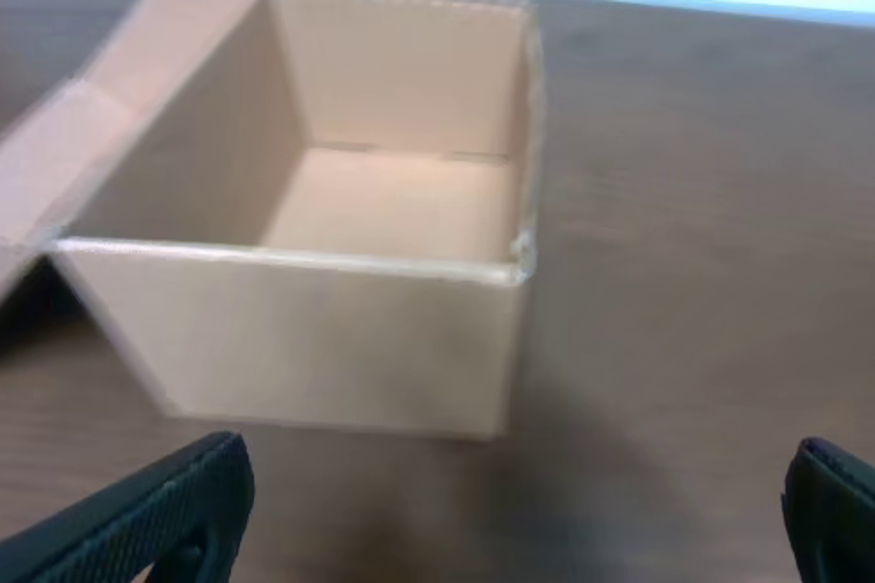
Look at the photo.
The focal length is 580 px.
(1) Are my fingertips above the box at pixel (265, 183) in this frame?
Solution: No
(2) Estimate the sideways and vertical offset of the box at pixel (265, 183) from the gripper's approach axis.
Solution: Left: 0.131 m; down: 0.025 m
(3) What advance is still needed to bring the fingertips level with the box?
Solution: 0.223 m
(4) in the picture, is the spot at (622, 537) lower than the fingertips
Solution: Yes
